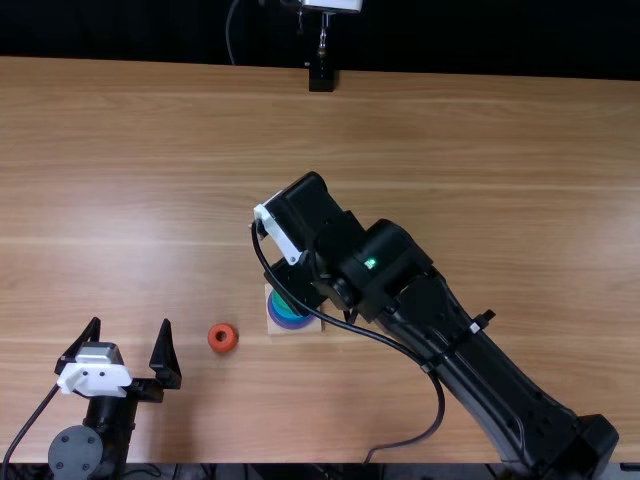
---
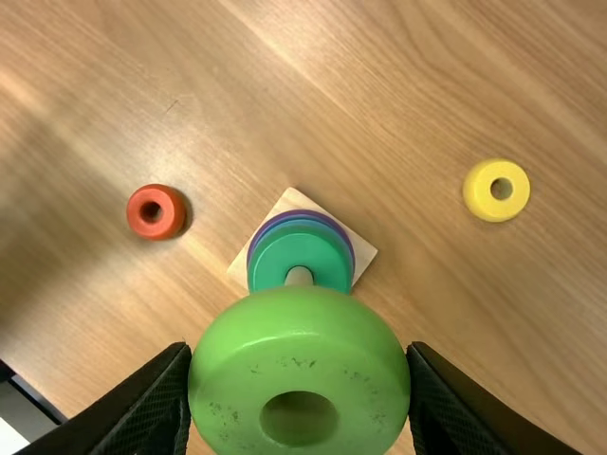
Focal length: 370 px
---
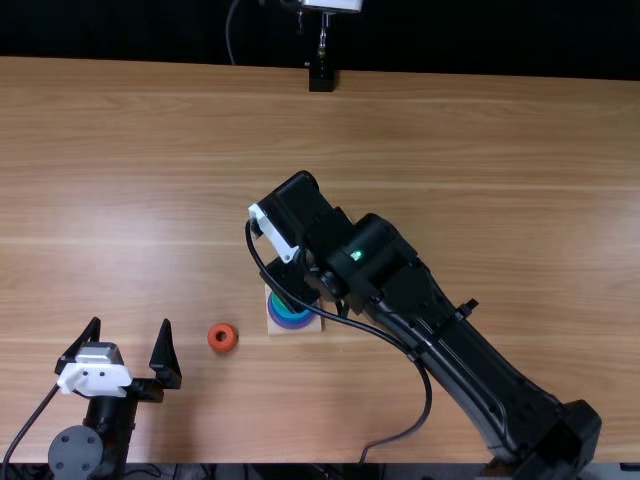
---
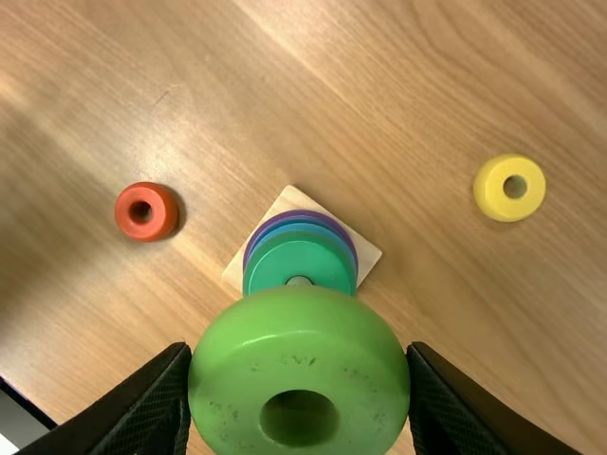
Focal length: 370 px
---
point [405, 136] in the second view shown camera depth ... 292 millimeters.
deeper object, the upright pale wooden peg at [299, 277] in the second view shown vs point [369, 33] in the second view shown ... Point [369, 33] in the second view shown.
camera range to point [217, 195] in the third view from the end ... 296 millimeters.
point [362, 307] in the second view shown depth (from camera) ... 91 millimeters.
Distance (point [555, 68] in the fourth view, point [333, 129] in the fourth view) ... 169 millimeters.
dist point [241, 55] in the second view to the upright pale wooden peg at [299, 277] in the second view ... 201 millimeters.
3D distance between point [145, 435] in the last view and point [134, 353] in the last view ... 246 millimeters.
